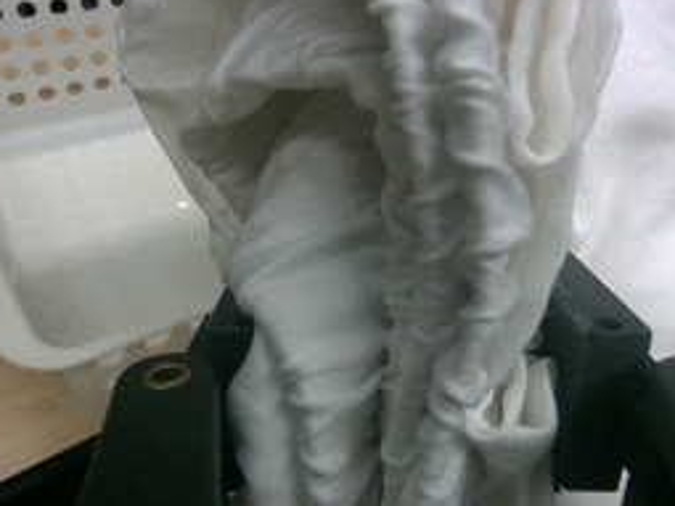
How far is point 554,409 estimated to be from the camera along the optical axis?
0.074 meters

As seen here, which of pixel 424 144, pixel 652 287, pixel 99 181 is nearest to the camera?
pixel 424 144

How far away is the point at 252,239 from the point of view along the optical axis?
0.086 m

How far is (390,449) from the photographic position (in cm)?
7.9

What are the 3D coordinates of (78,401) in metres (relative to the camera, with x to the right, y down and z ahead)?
(-0.085, 0.049, 0.189)

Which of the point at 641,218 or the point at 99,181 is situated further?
the point at 99,181

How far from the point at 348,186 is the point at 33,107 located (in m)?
0.293

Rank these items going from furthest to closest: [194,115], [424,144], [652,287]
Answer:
[652,287] → [194,115] → [424,144]

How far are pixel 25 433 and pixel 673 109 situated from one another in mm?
240

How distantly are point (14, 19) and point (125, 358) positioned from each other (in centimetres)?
19.9

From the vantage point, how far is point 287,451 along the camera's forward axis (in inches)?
3.15

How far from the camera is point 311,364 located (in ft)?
0.260

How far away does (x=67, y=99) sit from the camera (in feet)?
1.056

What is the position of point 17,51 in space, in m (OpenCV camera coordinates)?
(-0.161, -0.101, 0.291)

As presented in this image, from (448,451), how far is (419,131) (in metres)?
0.041

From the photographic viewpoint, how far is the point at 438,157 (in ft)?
0.219

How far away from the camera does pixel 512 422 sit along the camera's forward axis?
0.074 metres

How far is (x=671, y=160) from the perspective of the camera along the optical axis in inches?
4.75

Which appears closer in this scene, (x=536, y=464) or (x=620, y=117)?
(x=536, y=464)

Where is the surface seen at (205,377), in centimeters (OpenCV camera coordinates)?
(-1.7, 1.6, 7.4)

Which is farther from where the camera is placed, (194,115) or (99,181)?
(99,181)

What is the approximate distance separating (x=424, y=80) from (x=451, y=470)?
49 millimetres

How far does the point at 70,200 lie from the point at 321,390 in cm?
26.2
